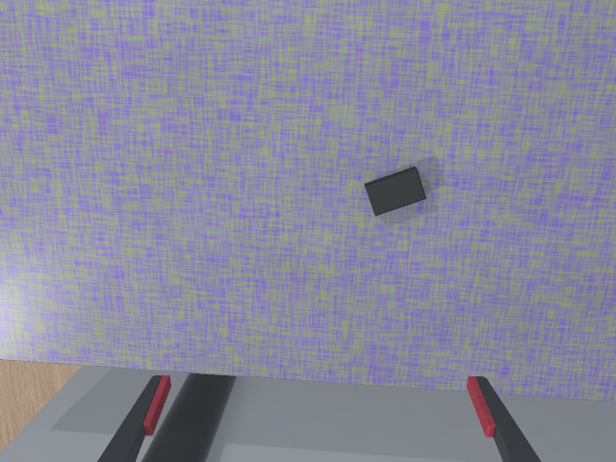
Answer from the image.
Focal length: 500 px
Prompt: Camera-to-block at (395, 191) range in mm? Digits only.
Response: 350

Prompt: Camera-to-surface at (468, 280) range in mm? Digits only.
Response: 379

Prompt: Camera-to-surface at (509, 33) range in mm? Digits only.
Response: 330

